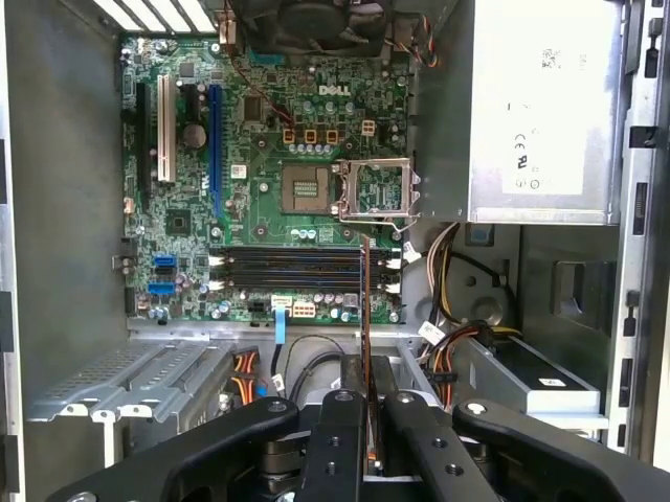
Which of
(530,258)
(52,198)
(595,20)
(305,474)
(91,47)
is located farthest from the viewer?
(530,258)

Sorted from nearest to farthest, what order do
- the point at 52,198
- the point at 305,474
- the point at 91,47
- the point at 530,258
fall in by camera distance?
the point at 305,474 < the point at 52,198 < the point at 91,47 < the point at 530,258

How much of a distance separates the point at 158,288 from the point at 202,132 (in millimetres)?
141

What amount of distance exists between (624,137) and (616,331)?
0.10 meters

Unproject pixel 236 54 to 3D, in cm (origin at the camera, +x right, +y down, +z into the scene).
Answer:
(-8.4, -16.9, 34.5)

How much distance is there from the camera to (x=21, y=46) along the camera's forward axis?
24.4 centimetres

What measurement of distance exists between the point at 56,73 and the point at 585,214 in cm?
34.1

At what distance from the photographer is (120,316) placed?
1.183 ft

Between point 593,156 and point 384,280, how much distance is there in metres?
0.18

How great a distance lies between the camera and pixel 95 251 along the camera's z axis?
323 millimetres

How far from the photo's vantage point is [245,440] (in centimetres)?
9.8

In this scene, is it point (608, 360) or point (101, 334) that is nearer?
point (608, 360)

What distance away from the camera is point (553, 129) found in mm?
216

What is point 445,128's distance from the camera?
0.877 feet

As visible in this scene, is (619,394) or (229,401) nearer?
(619,394)

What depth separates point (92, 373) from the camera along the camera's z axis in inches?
11.44

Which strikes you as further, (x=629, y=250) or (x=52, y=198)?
(x=52, y=198)

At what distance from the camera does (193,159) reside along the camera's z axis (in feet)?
1.17

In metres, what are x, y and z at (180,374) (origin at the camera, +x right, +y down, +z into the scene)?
(-0.110, 0.084, 0.291)

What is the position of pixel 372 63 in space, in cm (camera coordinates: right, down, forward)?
(3.1, -16.4, 35.0)

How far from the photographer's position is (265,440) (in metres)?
0.10

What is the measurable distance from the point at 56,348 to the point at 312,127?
25.4 cm

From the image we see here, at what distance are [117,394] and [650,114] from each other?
33.7 centimetres
